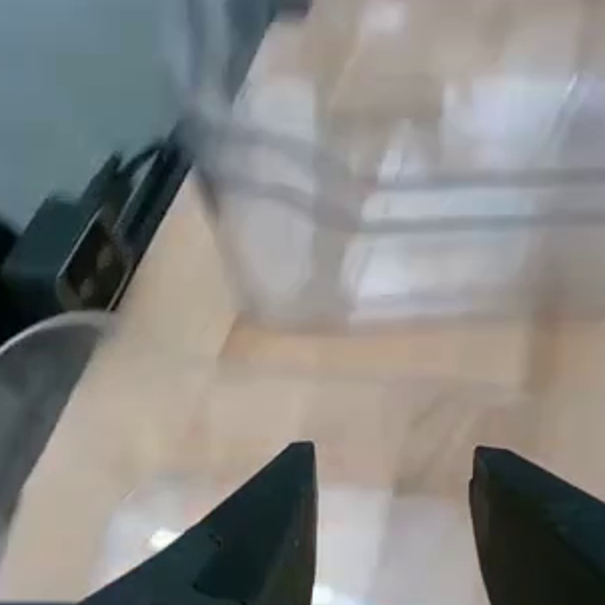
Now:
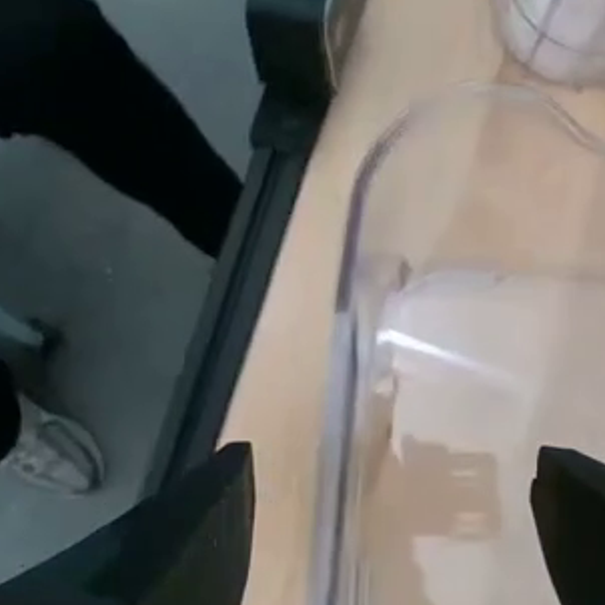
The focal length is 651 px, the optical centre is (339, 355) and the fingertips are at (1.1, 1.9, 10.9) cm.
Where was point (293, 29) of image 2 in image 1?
[30, 284]
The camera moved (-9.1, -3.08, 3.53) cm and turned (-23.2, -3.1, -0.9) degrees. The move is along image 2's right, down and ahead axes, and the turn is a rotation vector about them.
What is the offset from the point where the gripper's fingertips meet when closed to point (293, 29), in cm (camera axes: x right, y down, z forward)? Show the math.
Match in image 1: (30, 284)
Lens distortion: small
Without the rotation = (30, 284) rotated by (23.2, 3.1, 0.9) degrees = (36, -12)
Shift in x = 36 - 293 = -257 px
Pixels from centre = 36 - 339 = -303 px
Depth = (focal length · move right - pixels from centre · move ahead) / shift = (651 · (-9.1) - (-303) · 3.53) / (-257) = (-5924.1 - (-1069.59)) / (-257) = -4854.51 / (-257) = 18.9 cm
Right of the camera ≈ -1.4 cm
Down from the camera ≈ -9.6 cm
From the fingertips = (right, down, depth) - fingertips = (-1.4, -9.6, 18.9) - (1.1, 1.9, 10.9) = (-2.5, -11.5, 8.0) cm
Between the fingers? no
